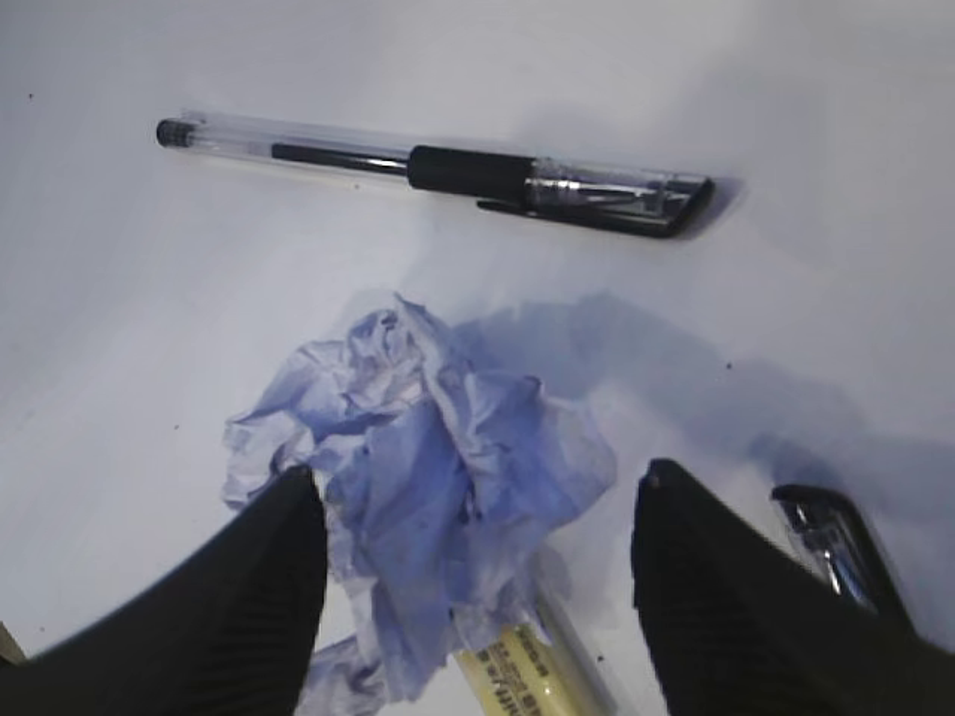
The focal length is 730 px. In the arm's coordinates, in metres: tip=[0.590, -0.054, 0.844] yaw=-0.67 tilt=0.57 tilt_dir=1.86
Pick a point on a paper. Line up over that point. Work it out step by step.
Paper: pixel (433, 461)
Spot straight below the gripper: (493, 470)
Offset right in the picture ≈ -0.011 m
Offset up in the picture ≈ 0.001 m
Picture right, in the arm's axes = (cos(yaw), sin(yaw)) = (cos(-0.67), sin(-0.67)) = (0.784, -0.621)
Picture up, in the arm's axes = (-sin(yaw), cos(yaw)) = (0.621, 0.784)
Move = offset right * picture right + offset up * picture up = -0.011 * (0.784, -0.621) + 0.001 * (0.621, 0.784) = (-0.008, 0.008) m
Goal = tip + move = (0.590, -0.054) + (-0.008, 0.008) = (0.582, -0.046) m
Distance to move = sqrt((-0.008)^2 + 0.008^2) = 0.011 m
Already lined up (within 0.02 m)? 0.011 < 0.02, so yes
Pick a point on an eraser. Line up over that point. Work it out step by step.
Eraser: pixel (523, 671)
Spot straight below the gripper: (493, 470)
Offset right in the picture ≈ -0.005 m, after correcting for the viewing angle (in raw pixels, the point is right of the landing spot)
Offset up in the picture ≈ -0.053 m
Picture right, in the arm's axes = (cos(yaw), sin(yaw)) = (cos(-0.67), sin(-0.67)) = (0.784, -0.621)
Picture up, in the arm's axes = (-sin(yaw), cos(yaw)) = (0.621, 0.784)
Move = offset right * picture right + offset up * picture up = -0.005 * (0.784, -0.621) + (-0.053) * (0.621, 0.784) = (-0.037, -0.038) m
Goal = tip + move = (0.590, -0.054) + (-0.037, -0.038) = (0.553, -0.092) m
Distance to move = sqrt((-0.037)^2 + (-0.038)^2) = 0.053 m
Already lined up (within 0.02 m)? 0.053 >= 0.02, so no
